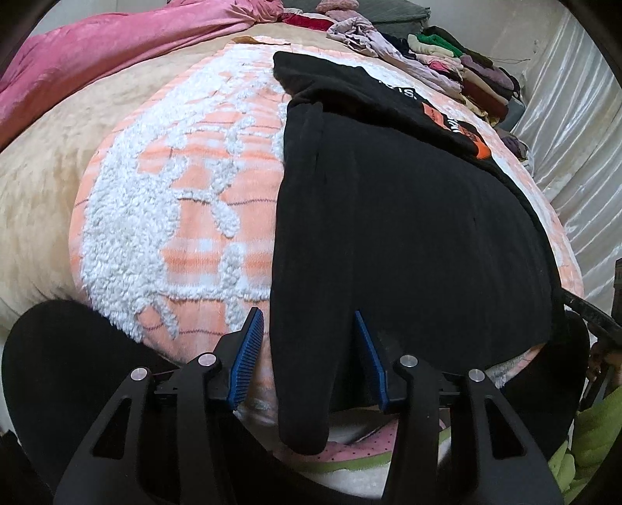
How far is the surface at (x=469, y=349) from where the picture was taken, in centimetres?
12.4 cm.
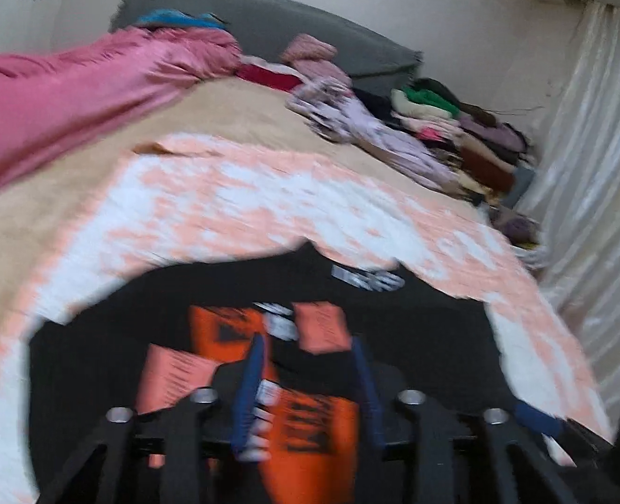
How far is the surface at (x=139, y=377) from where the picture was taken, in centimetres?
13.9 cm.
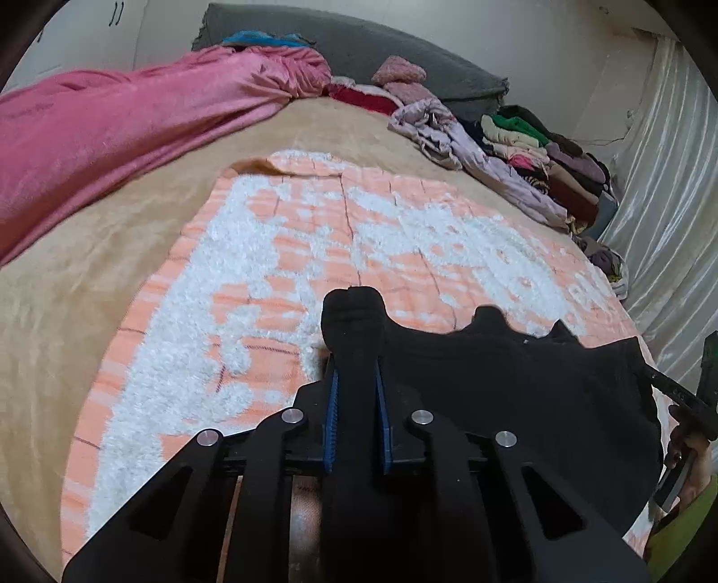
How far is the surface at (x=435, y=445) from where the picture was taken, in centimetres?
6.3 cm.
